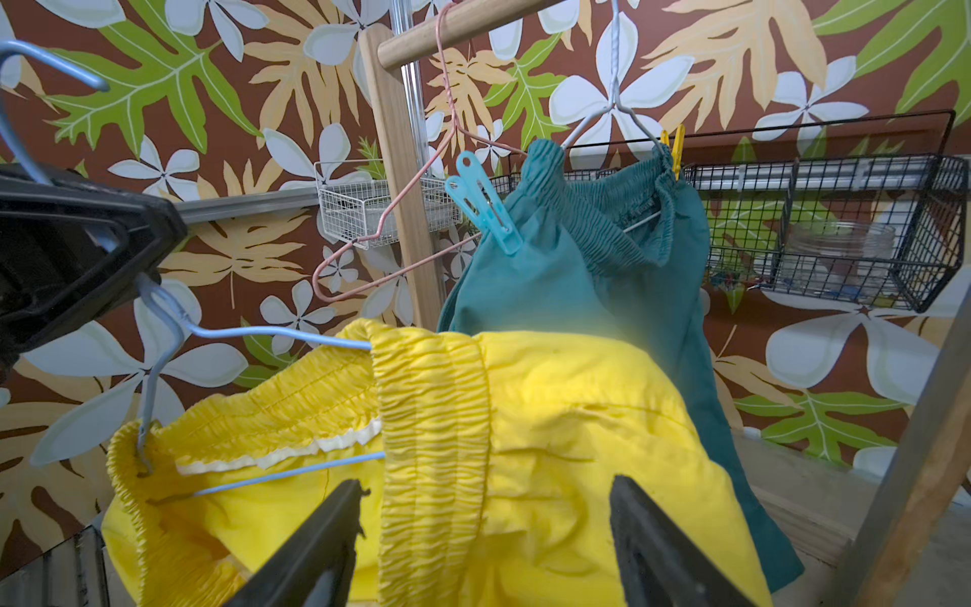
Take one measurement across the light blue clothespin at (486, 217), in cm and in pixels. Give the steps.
True size ≈ 5.1 cm
Edges: (456, 167), (509, 254)
Size in the image = √((509 − 456)² + (254 − 167)²) = 102 px
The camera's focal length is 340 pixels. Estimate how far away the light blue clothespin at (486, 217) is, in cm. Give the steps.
Distance = focal length × true size ÷ size in the image = 340 × 5.1 ÷ 102 = 17.0 cm
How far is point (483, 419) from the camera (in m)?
0.132
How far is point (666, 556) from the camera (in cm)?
6.7
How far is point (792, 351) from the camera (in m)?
0.516
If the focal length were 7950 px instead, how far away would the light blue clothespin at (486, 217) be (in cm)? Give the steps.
Distance = focal length × true size ÷ size in the image = 7950 × 5.1 ÷ 102 = 397.5 cm
